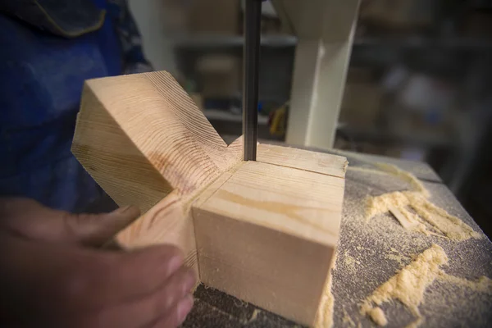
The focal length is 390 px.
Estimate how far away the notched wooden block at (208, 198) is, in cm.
28.7
